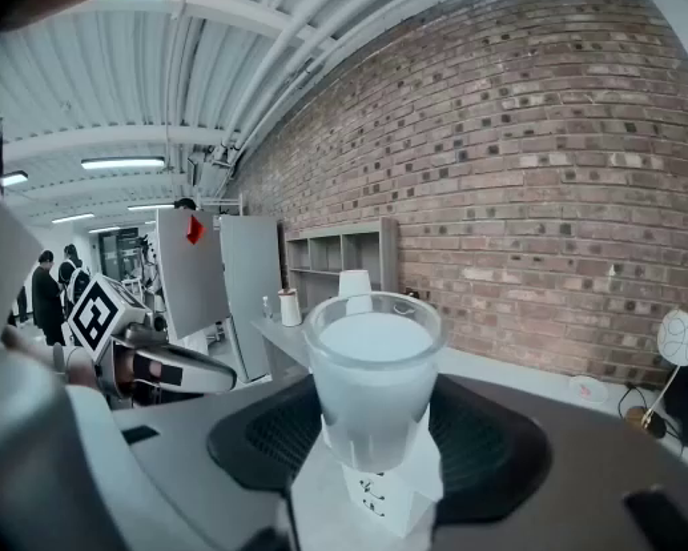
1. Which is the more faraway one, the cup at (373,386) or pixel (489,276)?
Pixel (489,276), it's more distant.
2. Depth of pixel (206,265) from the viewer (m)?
Around 1.410 meters.
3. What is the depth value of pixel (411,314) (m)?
0.087 meters, roughly.
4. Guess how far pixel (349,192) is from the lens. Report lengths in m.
About 1.153 meters from the camera.
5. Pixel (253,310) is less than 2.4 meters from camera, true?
Yes.
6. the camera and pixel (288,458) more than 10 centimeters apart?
No.
